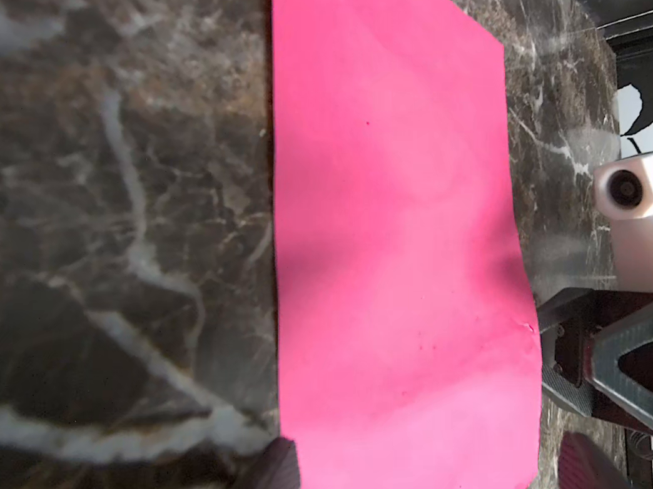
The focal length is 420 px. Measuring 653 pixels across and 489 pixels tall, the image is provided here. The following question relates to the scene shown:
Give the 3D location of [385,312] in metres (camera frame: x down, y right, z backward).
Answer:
(0.019, 0.019, -0.130)

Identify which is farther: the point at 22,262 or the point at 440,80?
the point at 440,80

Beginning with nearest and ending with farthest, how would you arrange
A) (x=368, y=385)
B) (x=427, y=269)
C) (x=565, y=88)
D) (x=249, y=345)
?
1. (x=249, y=345)
2. (x=368, y=385)
3. (x=427, y=269)
4. (x=565, y=88)

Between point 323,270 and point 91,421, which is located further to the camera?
point 323,270

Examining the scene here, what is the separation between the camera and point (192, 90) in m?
0.091

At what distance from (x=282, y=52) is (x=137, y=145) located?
4.2 centimetres

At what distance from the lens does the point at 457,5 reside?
17.0cm

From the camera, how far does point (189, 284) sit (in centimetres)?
9.1

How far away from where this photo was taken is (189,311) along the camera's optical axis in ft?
0.300

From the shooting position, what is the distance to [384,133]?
0.431 feet

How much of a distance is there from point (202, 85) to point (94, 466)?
66 mm

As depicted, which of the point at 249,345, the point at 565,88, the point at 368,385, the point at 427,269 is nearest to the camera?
the point at 249,345

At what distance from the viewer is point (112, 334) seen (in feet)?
0.271

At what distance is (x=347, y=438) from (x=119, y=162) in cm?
8.4

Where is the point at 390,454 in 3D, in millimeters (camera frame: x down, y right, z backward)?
(60, 21, -131)

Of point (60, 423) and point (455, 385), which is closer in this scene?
point (60, 423)

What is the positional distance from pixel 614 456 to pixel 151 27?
0.510 metres

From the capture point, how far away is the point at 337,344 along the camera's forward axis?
117mm

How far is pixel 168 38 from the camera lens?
0.088 meters

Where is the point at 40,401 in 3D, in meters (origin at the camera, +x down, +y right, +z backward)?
(0.022, -0.041, -0.076)

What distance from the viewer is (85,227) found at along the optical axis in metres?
0.080

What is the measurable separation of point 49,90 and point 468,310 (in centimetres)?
14.3

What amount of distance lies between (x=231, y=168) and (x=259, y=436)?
56 mm
